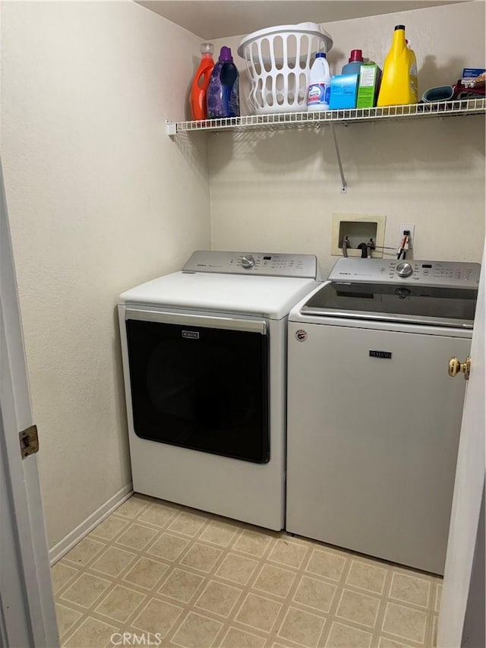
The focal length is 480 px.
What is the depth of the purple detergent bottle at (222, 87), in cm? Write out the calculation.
Edge pixels: (223, 46), (222, 118)
Actual span: about 32.0 cm
Apparent span = sqrt((223 - 222)^2 + (118 - 46)^2) = 72 px
Distance = focal length * actual span / apparent span = 480 * 32.0 / 72 = 213.3 cm
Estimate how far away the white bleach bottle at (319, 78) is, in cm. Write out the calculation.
Edge pixels: (321, 52), (317, 110)
Actual span: about 23.2 cm
Apparent span = sqrt((321 - 317)^2 + (110 - 52)^2) = 58 px
Distance = focal length * actual span / apparent span = 480 * 23.2 / 58 = 192.0 cm
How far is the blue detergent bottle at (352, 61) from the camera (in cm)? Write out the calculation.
Edge pixels: (359, 49), (348, 74)
Actual span: about 10.9 cm
Apparent span = sqrt((359 - 348)^2 + (74 - 49)^2) = 27 px
Distance = focal length * actual span / apparent span = 480 * 10.9 / 27 = 193.8 cm
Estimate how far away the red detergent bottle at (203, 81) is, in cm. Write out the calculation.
Edge pixels: (207, 42), (195, 121)
Actual span: about 36.1 cm
Apparent span = sqrt((207 - 195)^2 + (121 - 42)^2) = 80 px
Distance = focal length * actual span / apparent span = 480 * 36.1 / 80 = 216.6 cm
